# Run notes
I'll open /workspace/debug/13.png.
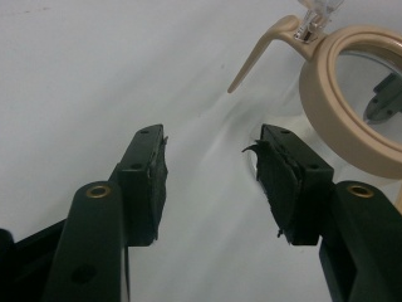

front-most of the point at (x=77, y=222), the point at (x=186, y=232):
point at (x=77, y=222)
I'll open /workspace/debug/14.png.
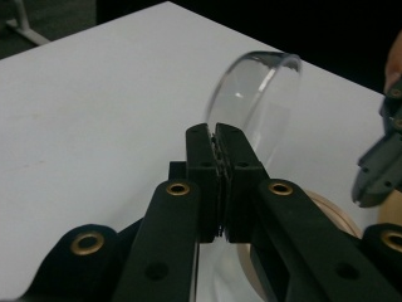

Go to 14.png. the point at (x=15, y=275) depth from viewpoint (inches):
8
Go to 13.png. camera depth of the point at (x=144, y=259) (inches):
6
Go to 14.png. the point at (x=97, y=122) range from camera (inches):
13
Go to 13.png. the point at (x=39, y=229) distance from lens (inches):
6
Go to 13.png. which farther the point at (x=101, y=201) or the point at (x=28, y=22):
point at (x=28, y=22)
